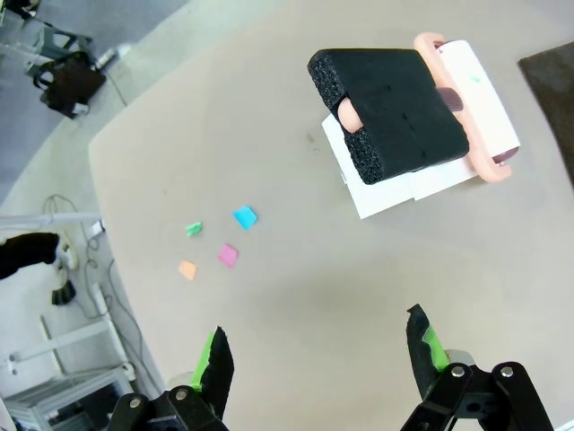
what is distance of pixel (547, 110) to the camera
Roughly is fine.
23 cm
Distance of the lint roller at (475, 97) from the lens? Roughly is fine.
21 cm
So how far away from us is pixel (133, 345) in this picture? Roughly is fine.
166 cm
how far away is pixel (348, 95) from the camera in this shot
Roughly is fine.
16 cm
